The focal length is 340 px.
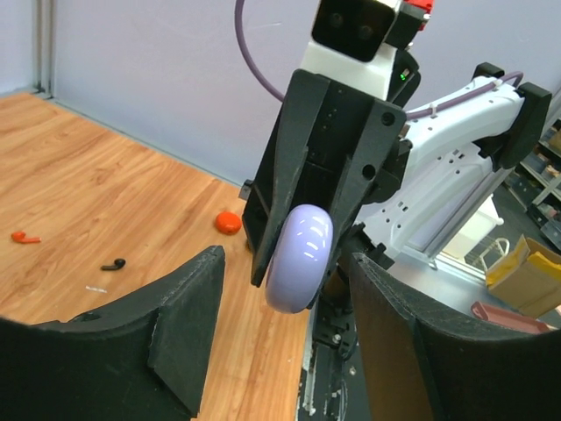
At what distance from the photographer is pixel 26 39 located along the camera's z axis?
721mm

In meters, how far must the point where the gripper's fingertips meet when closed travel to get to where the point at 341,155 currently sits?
0.092

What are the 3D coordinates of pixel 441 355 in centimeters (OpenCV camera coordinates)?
(2.6, 2.4, 5.7)

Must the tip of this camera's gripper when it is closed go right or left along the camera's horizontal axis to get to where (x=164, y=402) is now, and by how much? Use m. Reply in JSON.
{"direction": "left", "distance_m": 0.029}

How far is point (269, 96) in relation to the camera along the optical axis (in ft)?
2.454

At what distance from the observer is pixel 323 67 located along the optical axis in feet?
0.673

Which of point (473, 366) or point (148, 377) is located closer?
point (473, 366)

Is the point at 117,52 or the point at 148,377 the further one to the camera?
the point at 117,52

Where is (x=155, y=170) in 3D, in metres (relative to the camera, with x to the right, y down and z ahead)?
(-0.266, -0.088, 0.696)

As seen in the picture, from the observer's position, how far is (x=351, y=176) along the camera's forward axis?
0.189 meters

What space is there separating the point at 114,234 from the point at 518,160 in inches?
23.47

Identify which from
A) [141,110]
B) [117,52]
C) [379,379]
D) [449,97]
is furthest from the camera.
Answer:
[141,110]

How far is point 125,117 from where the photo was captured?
82.9cm

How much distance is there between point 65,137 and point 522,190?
18.938 ft

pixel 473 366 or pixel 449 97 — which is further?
pixel 449 97

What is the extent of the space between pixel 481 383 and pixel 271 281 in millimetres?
93

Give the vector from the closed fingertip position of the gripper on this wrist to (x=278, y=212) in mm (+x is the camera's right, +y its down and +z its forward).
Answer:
(-3, -19, 22)

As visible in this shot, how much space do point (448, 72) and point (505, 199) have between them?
488.7cm

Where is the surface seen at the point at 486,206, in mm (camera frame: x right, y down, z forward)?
(1091, -39, 1843)

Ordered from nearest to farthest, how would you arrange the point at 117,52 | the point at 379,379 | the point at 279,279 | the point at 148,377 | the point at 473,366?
the point at 473,366, the point at 148,377, the point at 379,379, the point at 279,279, the point at 117,52

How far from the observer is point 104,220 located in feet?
1.771

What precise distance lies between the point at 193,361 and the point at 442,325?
7.3cm

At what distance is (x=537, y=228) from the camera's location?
425.7 cm

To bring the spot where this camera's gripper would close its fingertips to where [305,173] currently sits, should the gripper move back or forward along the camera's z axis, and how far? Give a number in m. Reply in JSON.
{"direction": "forward", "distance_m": 0.070}

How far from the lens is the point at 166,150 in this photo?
0.858 m

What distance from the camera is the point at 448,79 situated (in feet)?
2.204

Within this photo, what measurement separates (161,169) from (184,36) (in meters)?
0.284
